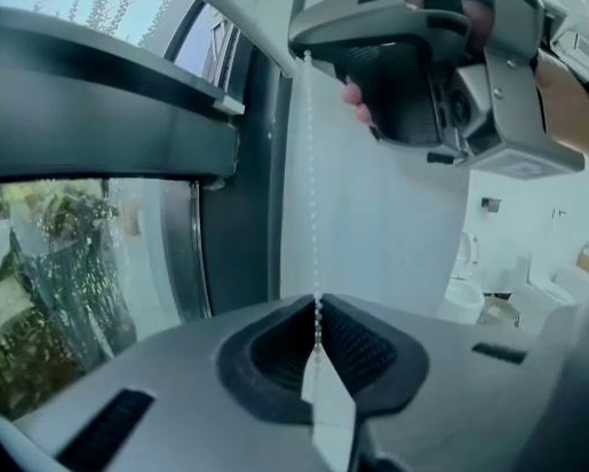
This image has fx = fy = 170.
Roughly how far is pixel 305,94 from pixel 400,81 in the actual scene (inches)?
6.1 inches
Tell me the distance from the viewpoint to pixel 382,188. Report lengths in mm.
176 millimetres
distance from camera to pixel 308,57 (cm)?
8.0 centimetres
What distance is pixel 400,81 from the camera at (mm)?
70 millimetres
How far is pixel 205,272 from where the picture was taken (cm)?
29.3 centimetres
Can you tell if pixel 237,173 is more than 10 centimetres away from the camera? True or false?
true
